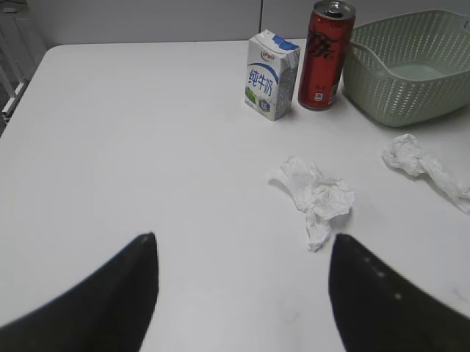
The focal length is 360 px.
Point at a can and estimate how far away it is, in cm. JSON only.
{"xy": [324, 55], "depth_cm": 48.8}
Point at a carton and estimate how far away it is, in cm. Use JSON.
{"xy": [270, 75], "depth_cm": 49.6}
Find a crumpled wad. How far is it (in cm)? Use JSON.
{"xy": [316, 196], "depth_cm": 41.9}
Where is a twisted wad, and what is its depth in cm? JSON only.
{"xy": [425, 168], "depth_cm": 45.0}
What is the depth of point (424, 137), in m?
0.518
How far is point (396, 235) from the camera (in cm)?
40.8
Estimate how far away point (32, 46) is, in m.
0.682
